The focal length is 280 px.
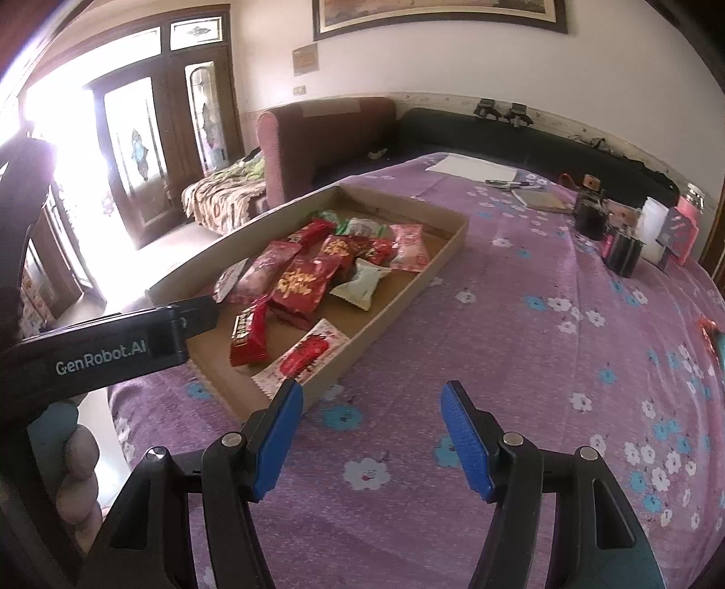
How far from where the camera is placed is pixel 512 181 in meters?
0.523

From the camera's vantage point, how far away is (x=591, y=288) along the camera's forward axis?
0.254 m

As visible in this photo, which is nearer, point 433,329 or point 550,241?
point 433,329

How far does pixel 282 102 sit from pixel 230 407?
2.993 meters

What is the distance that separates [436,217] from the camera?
320 mm

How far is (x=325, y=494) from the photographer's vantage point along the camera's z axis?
13.1cm

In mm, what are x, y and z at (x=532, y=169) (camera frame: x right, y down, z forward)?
(854, -743, 1142)

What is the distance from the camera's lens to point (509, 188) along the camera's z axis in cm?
48.5

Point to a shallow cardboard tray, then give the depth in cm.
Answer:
[408,295], 21.8 cm

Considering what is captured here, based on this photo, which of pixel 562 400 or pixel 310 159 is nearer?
pixel 562 400

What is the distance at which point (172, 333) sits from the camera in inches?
3.04

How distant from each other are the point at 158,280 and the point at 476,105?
73.26 inches

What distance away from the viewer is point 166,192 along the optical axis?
2177 mm

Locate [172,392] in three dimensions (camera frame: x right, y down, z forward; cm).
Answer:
(-15.2, 6.3, 17.0)

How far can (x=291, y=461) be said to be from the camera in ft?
0.476

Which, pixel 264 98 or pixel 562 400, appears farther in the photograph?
pixel 264 98

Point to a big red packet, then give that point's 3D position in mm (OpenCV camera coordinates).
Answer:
(304, 283), at (-55, -23, 232)

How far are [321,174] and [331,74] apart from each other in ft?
4.064

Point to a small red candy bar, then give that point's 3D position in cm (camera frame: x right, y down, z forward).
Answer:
[249, 333], at (-8.9, 1.6, 19.4)

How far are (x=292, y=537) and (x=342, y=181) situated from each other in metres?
0.524
